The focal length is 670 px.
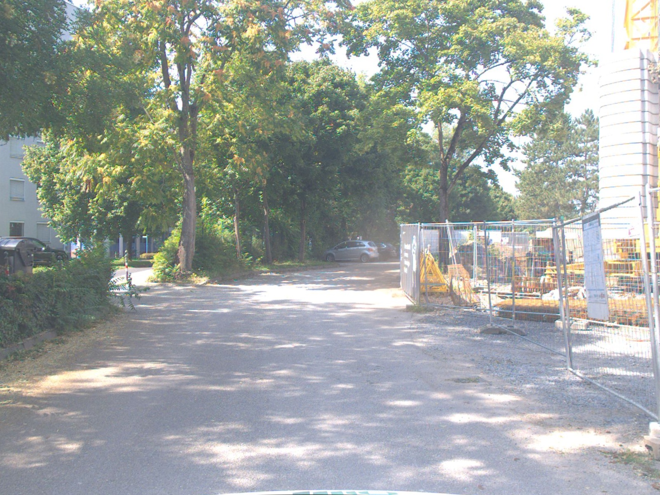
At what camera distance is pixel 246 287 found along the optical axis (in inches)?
863

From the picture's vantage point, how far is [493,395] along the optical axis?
24.0ft

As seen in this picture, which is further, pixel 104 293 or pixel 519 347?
pixel 104 293

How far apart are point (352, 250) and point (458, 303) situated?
32623 millimetres

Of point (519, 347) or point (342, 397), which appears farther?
point (519, 347)

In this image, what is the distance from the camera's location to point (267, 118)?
23.1 metres

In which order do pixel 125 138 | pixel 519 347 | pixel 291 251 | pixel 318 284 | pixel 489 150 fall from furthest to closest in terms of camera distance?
1. pixel 291 251
2. pixel 489 150
3. pixel 318 284
4. pixel 125 138
5. pixel 519 347

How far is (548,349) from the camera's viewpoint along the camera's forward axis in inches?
428

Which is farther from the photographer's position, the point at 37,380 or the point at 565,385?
the point at 565,385

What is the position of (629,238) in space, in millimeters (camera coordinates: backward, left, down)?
(-6248, -2771, -83)

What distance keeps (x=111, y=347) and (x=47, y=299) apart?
4.01 feet

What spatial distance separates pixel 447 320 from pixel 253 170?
35.5 ft

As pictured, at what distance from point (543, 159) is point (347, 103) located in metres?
52.5

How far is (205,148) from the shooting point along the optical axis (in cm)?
2568

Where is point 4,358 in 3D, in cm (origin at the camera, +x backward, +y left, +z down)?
(-787, 390, 127)

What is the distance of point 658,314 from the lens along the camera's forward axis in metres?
5.61

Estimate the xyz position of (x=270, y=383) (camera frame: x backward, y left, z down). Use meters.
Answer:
(-7.64, 0.68, 1.49)

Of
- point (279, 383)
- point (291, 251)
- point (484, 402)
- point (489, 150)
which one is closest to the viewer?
point (484, 402)

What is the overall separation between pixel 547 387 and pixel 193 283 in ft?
52.1

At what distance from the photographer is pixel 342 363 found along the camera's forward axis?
9.02 metres

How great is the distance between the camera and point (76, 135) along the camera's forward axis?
1279cm

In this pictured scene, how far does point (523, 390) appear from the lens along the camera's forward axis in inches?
304

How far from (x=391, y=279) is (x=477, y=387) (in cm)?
1825
